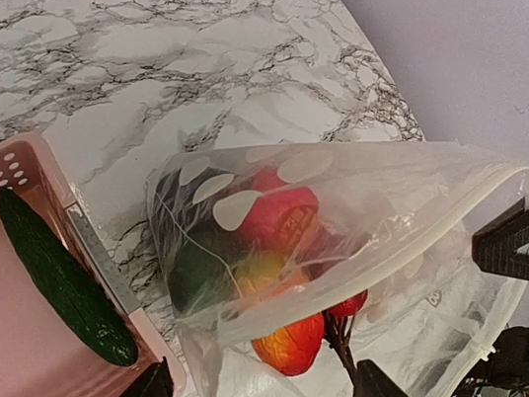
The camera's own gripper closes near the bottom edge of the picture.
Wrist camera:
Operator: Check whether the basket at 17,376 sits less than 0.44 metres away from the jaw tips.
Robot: Yes.
